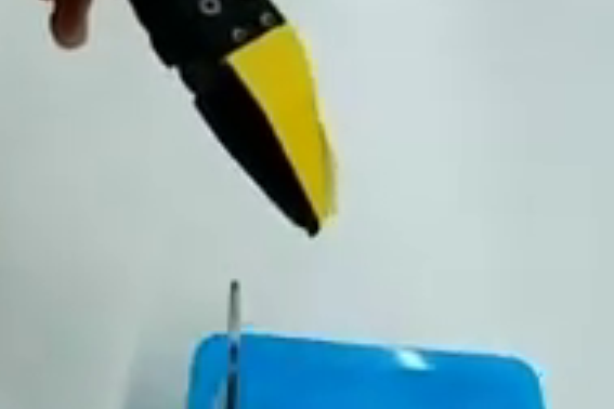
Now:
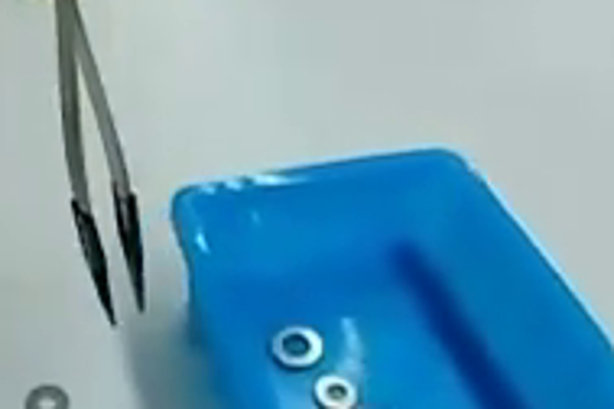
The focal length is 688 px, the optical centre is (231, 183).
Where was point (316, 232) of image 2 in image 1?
[353, 401]
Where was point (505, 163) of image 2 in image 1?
[602, 350]
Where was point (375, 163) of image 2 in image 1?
[438, 357]
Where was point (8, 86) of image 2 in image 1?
[119, 99]
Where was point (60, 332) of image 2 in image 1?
out of view
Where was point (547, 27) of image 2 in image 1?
out of view
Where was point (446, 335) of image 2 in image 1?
out of view
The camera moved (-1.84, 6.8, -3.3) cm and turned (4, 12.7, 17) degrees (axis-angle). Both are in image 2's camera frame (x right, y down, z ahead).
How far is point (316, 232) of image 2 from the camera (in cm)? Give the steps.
In image 1: (353, 401)
Lens distortion: too large to triangulate
Estimated depth ~ 27.4 cm
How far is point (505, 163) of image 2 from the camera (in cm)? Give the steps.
In image 1: (602, 350)
Lens distortion: too large to triangulate
Estimated depth ~ 36.2 cm
